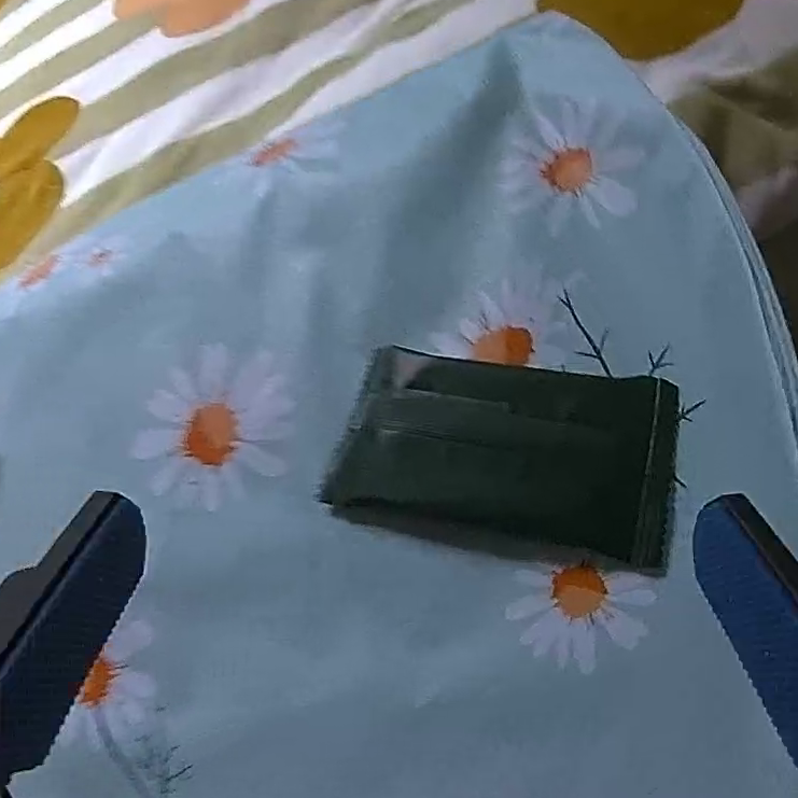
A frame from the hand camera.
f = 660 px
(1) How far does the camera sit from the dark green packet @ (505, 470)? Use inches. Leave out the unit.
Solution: 6.9
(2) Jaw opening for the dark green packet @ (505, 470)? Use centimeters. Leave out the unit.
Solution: 5.5
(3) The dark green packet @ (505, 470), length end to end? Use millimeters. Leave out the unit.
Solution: 99
